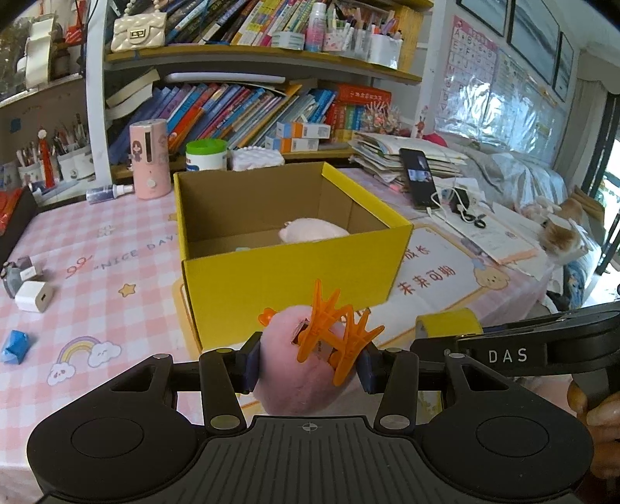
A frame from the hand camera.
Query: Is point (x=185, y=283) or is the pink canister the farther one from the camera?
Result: the pink canister
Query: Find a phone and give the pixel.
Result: (x=419, y=182)
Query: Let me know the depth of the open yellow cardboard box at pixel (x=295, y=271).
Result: 26.7 cm
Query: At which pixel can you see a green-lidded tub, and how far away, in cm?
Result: (x=205, y=155), 53.7 cm
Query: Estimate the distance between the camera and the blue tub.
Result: not found
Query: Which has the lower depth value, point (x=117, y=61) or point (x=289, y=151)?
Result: point (x=117, y=61)
